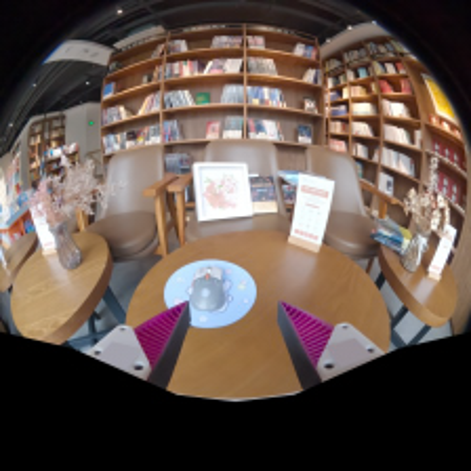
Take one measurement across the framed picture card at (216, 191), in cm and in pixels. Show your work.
Physical span ≈ 27.5 cm
Opposite edges: (196, 191), (249, 191)
Apparent span = 249 − 196 = 53 px
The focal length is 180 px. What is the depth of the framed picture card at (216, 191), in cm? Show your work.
Depth = focal length × physical span ÷ apparent span = 180 × 27.5 ÷ 53 = 93.4 cm
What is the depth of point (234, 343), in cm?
27.7
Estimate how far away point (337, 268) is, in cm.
45.0
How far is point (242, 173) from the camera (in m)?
0.94
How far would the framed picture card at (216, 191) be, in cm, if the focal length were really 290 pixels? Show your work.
Depth = focal length × physical span ÷ apparent span = 290 × 27.5 ÷ 53 = 150.5 cm
